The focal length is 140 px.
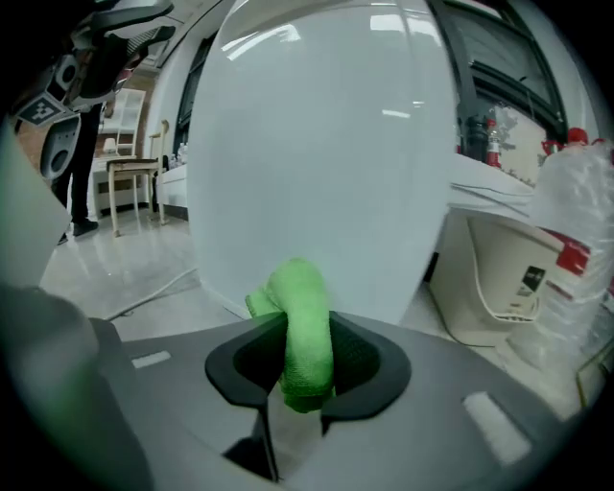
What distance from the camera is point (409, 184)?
7.8 centimetres

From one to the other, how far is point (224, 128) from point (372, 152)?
0.490 ft

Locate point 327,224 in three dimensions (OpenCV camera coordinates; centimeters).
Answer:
(1.4, -1.4, 10.7)

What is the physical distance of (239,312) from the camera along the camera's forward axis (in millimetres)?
190

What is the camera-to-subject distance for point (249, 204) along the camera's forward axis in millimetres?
128

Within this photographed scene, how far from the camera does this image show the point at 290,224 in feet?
0.386

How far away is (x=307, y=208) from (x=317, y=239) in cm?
2.5

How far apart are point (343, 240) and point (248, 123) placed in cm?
13.5

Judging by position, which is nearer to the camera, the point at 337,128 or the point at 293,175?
the point at 337,128

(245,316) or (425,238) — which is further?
(245,316)

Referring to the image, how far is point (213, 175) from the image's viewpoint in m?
0.137

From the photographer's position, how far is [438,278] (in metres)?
0.286

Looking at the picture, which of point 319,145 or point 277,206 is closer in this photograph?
point 319,145

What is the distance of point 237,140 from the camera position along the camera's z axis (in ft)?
0.372

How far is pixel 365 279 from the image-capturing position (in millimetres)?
109

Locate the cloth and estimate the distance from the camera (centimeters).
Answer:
[302, 326], 8.7 centimeters

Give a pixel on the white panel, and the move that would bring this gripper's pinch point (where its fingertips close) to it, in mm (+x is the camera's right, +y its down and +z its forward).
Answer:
(317, 144), offset (12, -123, -15)

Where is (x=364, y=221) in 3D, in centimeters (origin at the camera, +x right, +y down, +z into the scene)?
(3.8, -1.5, 9.7)

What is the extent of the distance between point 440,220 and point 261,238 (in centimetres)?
14.6
